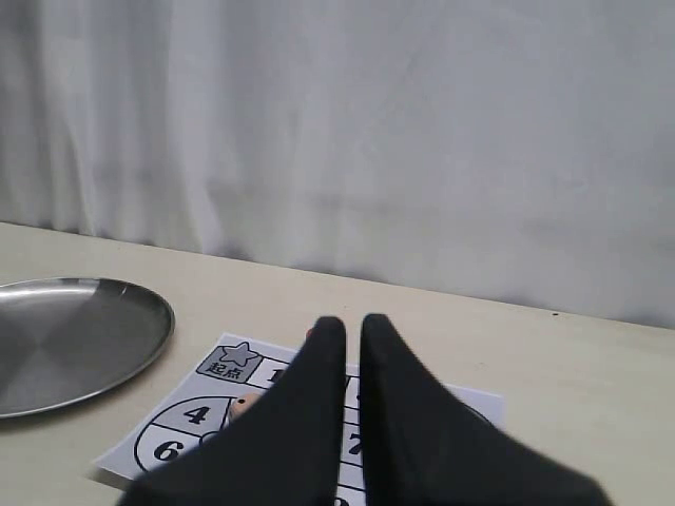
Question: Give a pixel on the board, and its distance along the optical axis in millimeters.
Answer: <228, 363>, 524 mm

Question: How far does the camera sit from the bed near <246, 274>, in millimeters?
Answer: no bed in view

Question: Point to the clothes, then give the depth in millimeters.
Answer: not in frame

